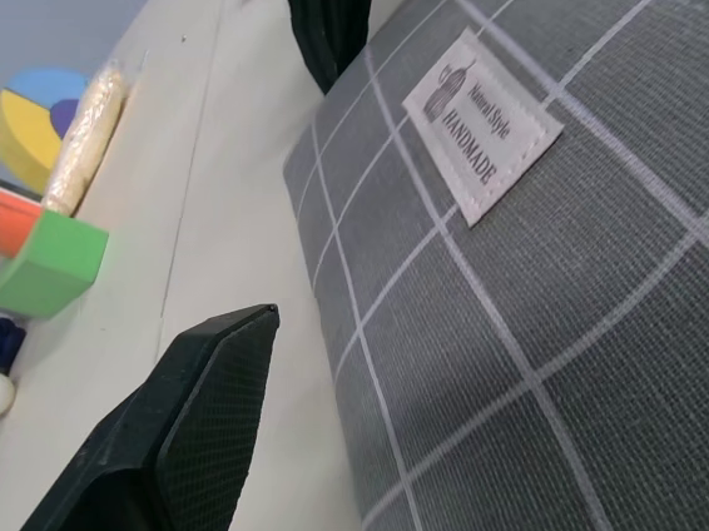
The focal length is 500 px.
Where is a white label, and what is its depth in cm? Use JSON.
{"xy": [482, 127], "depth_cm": 12.2}
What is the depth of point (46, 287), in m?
0.42
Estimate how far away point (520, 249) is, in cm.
10.2
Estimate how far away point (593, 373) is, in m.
0.08
